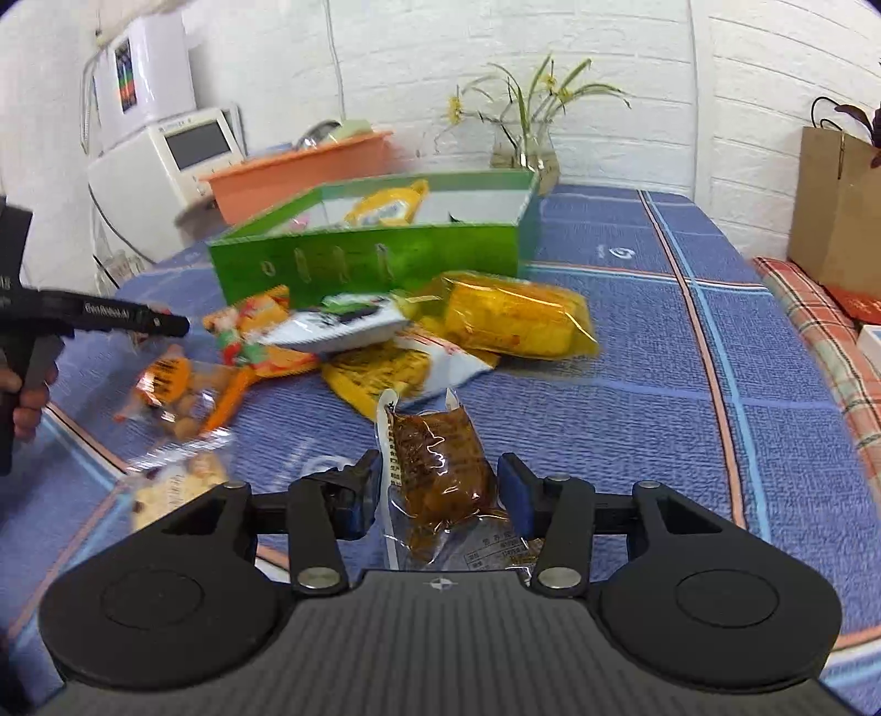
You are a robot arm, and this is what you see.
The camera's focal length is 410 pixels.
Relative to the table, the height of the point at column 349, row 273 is 35 mm.
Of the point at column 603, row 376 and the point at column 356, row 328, the point at column 603, row 376 is lower.
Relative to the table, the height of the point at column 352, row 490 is 69 mm.
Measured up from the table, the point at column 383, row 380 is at 21 mm.
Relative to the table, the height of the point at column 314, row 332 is 45 mm.
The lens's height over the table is 146 mm.
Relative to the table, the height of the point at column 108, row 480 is 0 mm.
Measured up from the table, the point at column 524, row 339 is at 26 mm.
